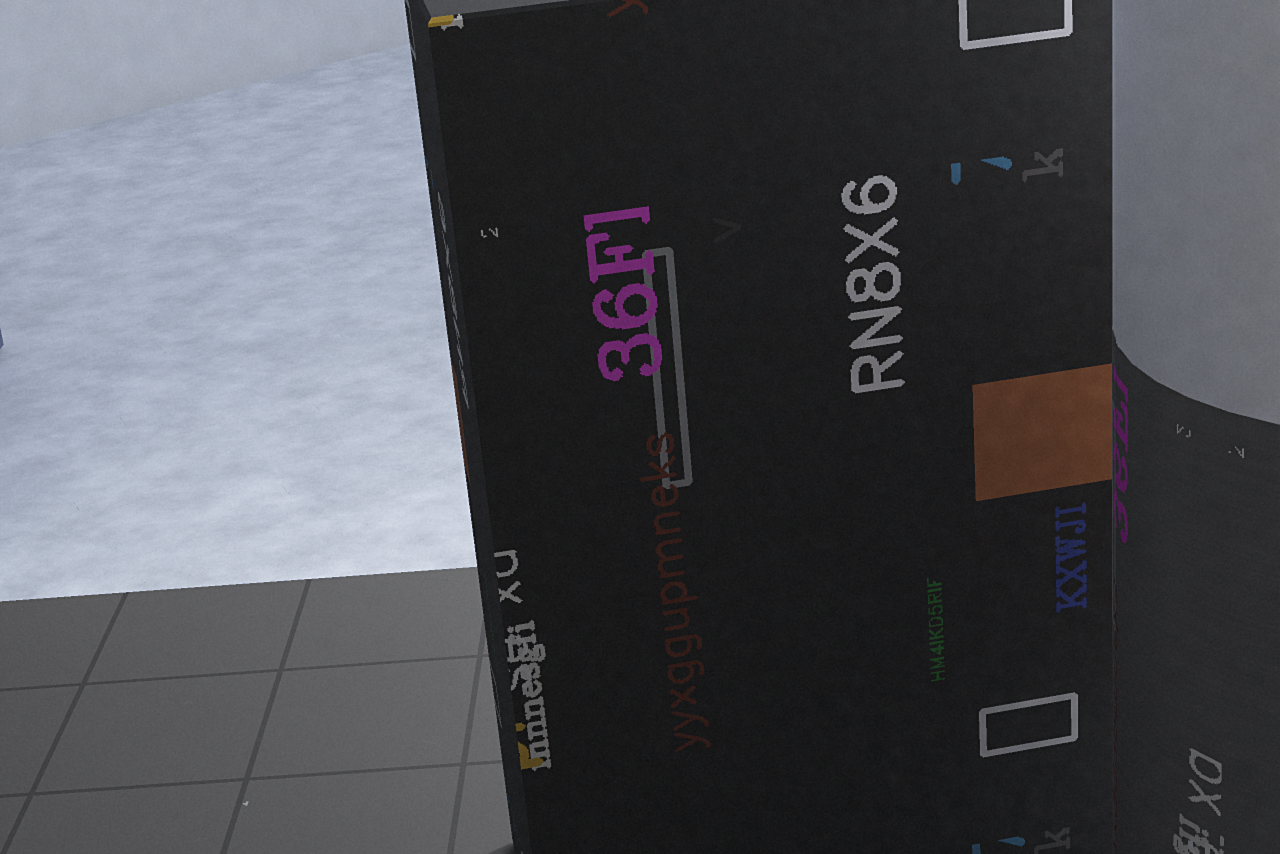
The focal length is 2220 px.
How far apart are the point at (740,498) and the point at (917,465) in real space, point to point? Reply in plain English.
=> Measured in 3D, the distance from the point at (740,498) to the point at (917,465) is 3.5 centimetres.
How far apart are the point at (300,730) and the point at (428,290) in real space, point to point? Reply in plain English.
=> Measured in 3D, the distance from the point at (300,730) to the point at (428,290) is 225.0 centimetres.
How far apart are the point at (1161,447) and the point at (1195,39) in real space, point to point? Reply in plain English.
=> Measured in 3D, the distance from the point at (1161,447) to the point at (1195,39) is 6.3 centimetres.
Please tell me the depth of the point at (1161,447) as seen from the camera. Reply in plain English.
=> Looking through the camera, the point at (1161,447) is about 33.0 centimetres away.
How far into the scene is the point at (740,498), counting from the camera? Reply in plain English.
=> The photo places the point at (740,498) at a depth of 42.2 centimetres.
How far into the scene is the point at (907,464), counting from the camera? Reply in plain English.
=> The point at (907,464) appears at a camera distance of 42.6 centimetres.
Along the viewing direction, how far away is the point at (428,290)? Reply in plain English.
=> The z-distance from the camera to the point at (428,290) is 278.9 centimetres.
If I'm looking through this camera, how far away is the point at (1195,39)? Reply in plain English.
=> The range from the camera to the point at (1195,39) is 30.0 centimetres.
